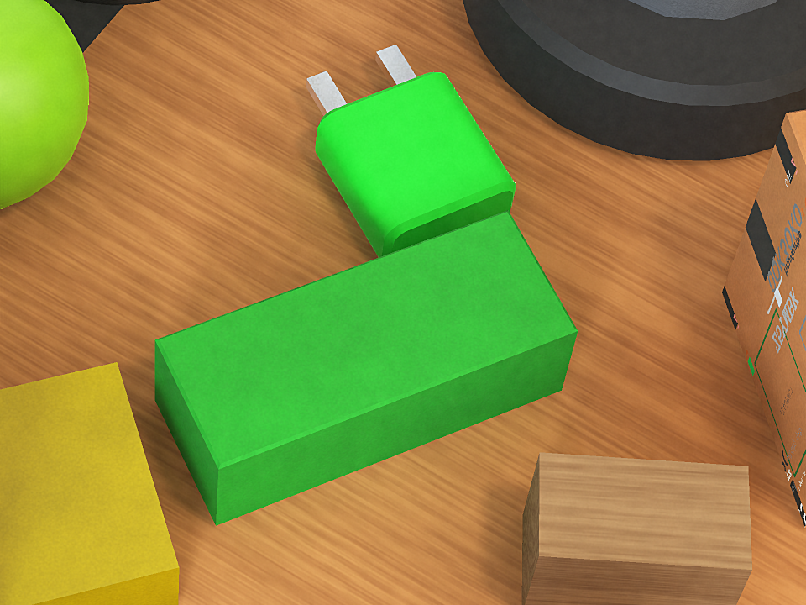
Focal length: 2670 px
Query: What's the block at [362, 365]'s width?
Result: I'd estimate 2.0 inches.
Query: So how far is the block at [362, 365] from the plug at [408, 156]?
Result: Best guess: 2.9 inches.
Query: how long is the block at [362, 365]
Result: About 4.1 inches.
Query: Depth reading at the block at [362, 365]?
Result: About 26.5 inches.
